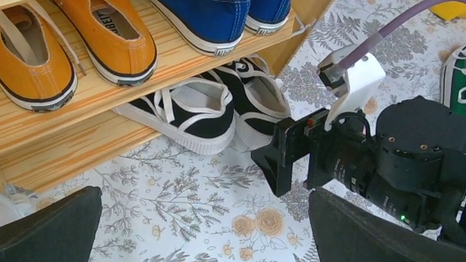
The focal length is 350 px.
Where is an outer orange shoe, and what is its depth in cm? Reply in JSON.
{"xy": [118, 40], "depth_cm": 29.5}
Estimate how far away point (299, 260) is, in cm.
48.4
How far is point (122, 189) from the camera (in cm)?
46.8
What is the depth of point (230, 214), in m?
0.487
